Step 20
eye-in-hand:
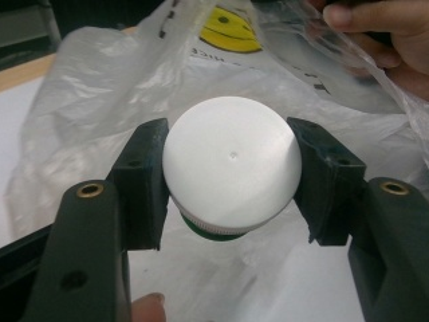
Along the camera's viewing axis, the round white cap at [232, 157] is 9.5 cm out.
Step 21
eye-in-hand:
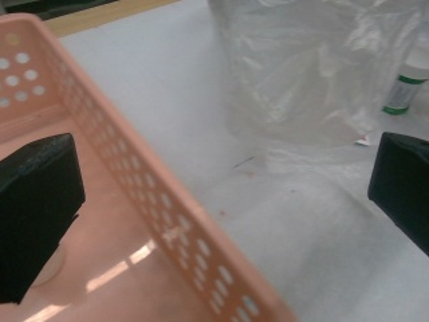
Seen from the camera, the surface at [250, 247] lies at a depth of 20.1 cm.
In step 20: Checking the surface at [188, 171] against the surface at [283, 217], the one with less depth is the surface at [188, 171].
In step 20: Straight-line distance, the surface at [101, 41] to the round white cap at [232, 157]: 26.5 cm.
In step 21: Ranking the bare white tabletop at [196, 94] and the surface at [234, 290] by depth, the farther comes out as the bare white tabletop at [196, 94].
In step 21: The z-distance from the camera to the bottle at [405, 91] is 27.7 cm.
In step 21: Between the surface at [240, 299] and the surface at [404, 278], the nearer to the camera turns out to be the surface at [240, 299].
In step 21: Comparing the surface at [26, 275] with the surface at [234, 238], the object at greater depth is the surface at [234, 238].
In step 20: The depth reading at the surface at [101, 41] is 29.7 cm.
